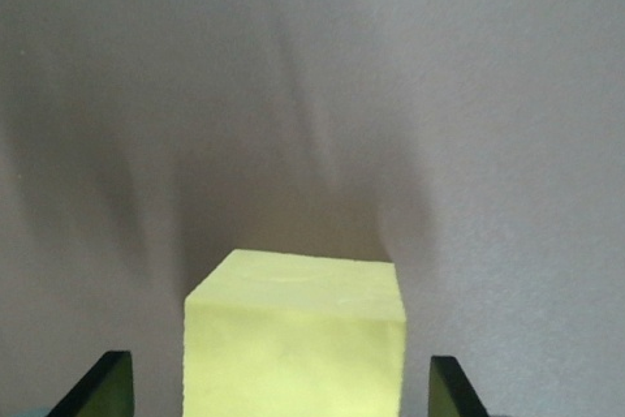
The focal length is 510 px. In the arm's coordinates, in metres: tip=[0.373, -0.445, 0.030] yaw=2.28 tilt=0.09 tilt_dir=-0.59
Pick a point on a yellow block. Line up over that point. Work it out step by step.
Yellow block: pixel (291, 374)
Going straight down, the gripper lands at: (282, 381)
Gap right in the picture ≈ 0.005 m
Gap up in the picture ≈ 0.012 m
Picture right, in the arm's axes = (cos(yaw), sin(yaw)) = (cos(2.28), sin(2.28)) = (-0.651, 0.759)
Picture up, in the arm's axes = (-sin(yaw), cos(yaw)) = (-0.759, -0.651)
Move = gap right · picture right + gap up · picture up = 0.005 · (-0.651, 0.759) + 0.012 · (-0.759, -0.651) = (-0.012, -0.004) m
New position = tip + move = (0.373, -0.445) + (-0.012, -0.004) = (0.361, -0.449) m
Distance to move = √((-0.012)² + (-0.004)²) = 0.013 m
Lined up already (within 0.02 m)? 0.013 < 0.02, so yes
